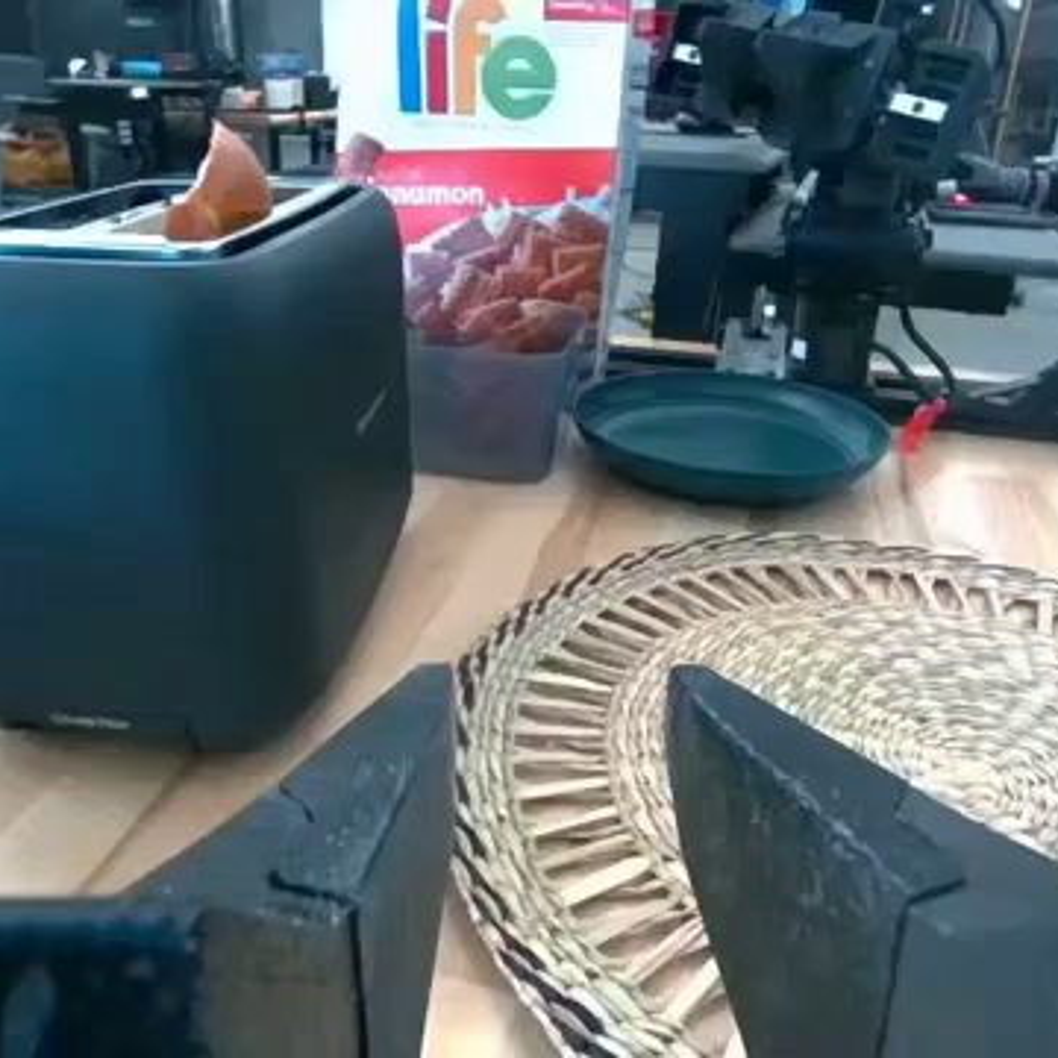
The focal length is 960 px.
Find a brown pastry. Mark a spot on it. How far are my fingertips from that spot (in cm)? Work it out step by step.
Where the fingertips would meet: at (564, 704), depth ≈ 11.0 cm
Brown pastry: at (224, 180), depth ≈ 32.7 cm
Ahead = object depth − fingertip depth = 32.7 − 11.0 = 21.7 cm
Right of the fingertips ≈ -9.7 cm
Down from the fingertips ≈ -14.2 cm
Total distance = √(ahead² + right² + down²) = √(21.7² + (-9.7)² + (-14.2)²) = 27.7 cm
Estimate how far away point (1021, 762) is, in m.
0.349
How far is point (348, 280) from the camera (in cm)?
36.0
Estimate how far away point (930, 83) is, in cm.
48.4
